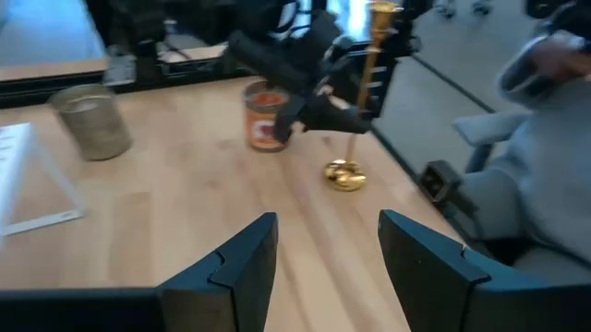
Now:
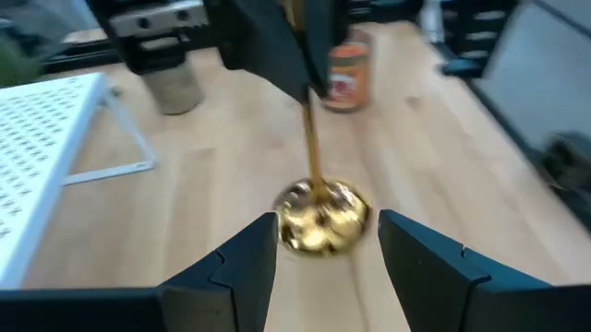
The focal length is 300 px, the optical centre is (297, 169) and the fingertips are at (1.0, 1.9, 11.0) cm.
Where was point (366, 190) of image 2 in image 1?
[297, 217]
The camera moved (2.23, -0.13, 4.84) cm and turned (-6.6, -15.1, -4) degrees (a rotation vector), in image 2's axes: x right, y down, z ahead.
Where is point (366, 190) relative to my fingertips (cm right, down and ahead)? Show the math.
Same point in image 1: (297, 217)
Lens distortion: small
Corrected for the turn = (297, 217) rotated by (6.6, 15.1, 4) degrees = (375, 186)
Shift in x = 375 - 366 = 9 px, too small to triangulate
Estimated depth ~ 34.7 cm
Right of the camera = (x - centre x) * depth / focal length = (366 - 297) * 34.7 / 300 = 8.0 cm
Down from the camera = (y - centre y) * depth / focal length = (190 - 169) * 34.7 / 300 = 2.4 cm
Offset = (right, down, depth) - fingertips = (8.0, 2.4, 34.7) - (1.0, 1.9, 11.0) = (7.0, 0.5, 23.7) cm
Would closing now pinch that exact spot? no
